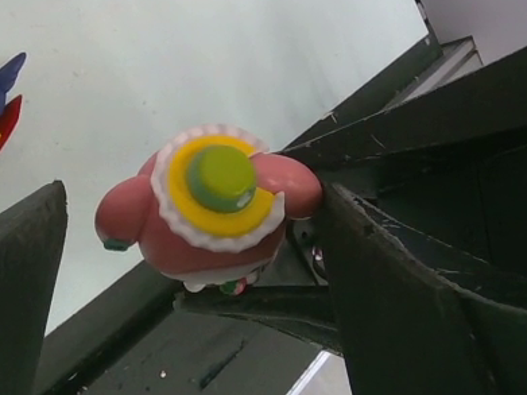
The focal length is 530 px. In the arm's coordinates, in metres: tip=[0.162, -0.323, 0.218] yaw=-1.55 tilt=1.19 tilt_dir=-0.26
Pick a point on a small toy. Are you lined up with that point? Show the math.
Small toy: pixel (208, 205)
Where the gripper would land if lowered straight down: (189, 197)
Offset right in the image ≈ -0.011 m, after correcting for the viewing angle (in raw pixels, the point is right of the landing spot)
Offset up in the image ≈ -0.005 m
Image right, in the arm's axes = (cos(yaw), sin(yaw)) = (cos(-1.55), sin(-1.55)) = (0.021, -1.000)
Image up, in the arm's axes = (-sin(yaw), cos(yaw)) = (1.000, 0.021)
Move = offset right × image right + offset up × image up = -0.011 × (0.021, -1.000) + (-0.005) × (1.000, 0.021) = (-0.005, 0.011) m
Target = tip + move = (0.162, -0.323) + (-0.005, 0.011) = (0.157, -0.312) m
Distance to move = √((-0.005)² + 0.011²) = 0.012 m
Lined up (within 0.02 m)? 0.012 < 0.02, so yes
